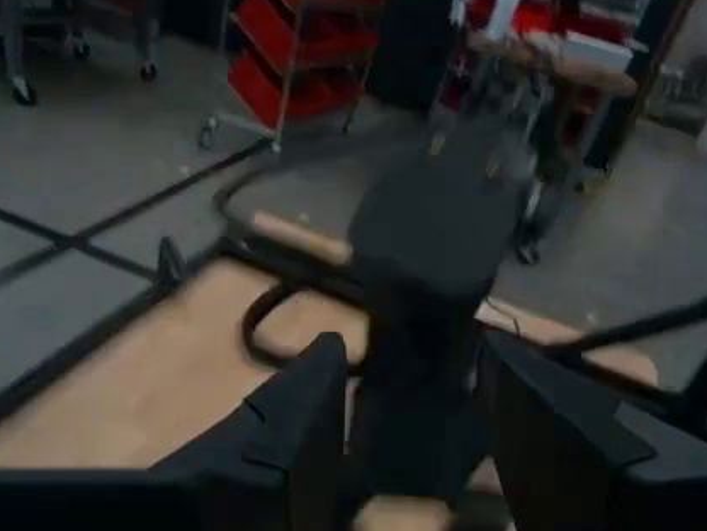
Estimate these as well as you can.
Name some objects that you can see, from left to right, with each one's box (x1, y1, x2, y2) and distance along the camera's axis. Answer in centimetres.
- red storage bin: [229, 51, 359, 128], 314.4 cm
- wooden workbench: [467, 32, 637, 97], 240.5 cm

